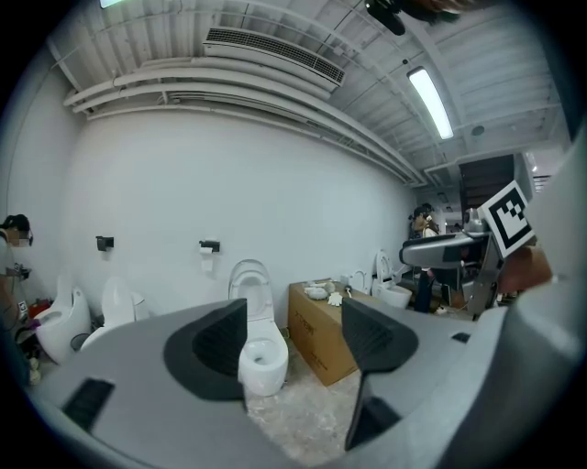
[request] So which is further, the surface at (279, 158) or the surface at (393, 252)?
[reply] The surface at (393, 252) is more distant.
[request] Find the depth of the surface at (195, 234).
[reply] The camera is 108 cm from the surface at (195, 234).
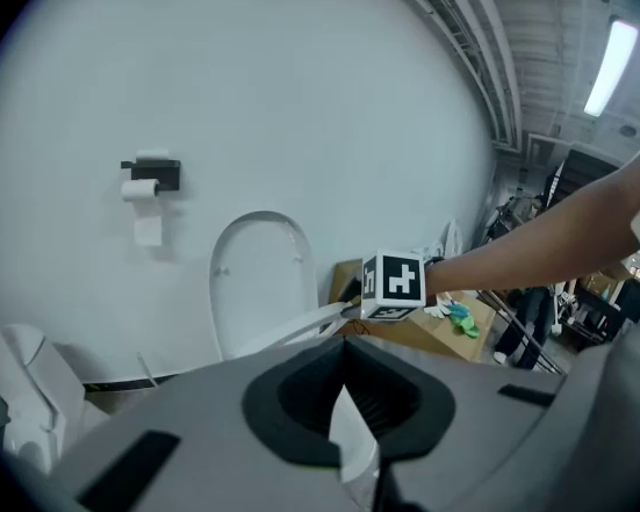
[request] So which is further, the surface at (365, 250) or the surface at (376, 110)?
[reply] The surface at (365, 250) is more distant.
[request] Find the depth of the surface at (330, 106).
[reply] The camera is 59 cm from the surface at (330, 106).
